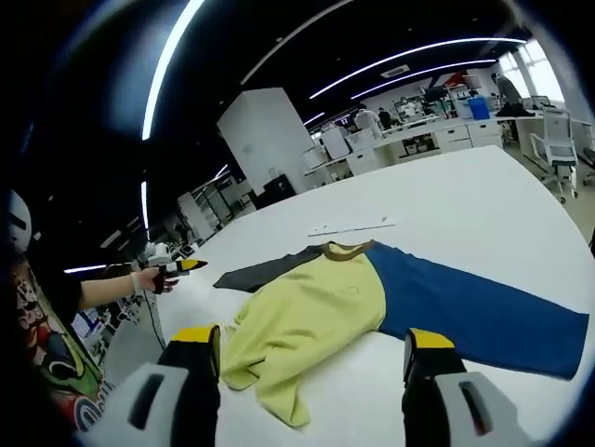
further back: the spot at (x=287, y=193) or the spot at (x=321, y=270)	The spot at (x=287, y=193).
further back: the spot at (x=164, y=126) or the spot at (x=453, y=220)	The spot at (x=164, y=126).
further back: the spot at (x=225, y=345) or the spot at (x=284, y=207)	The spot at (x=284, y=207).
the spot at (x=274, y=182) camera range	9.1 ft.
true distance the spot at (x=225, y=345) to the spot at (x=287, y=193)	8.6 ft.
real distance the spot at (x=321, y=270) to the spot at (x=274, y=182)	8.4 ft.
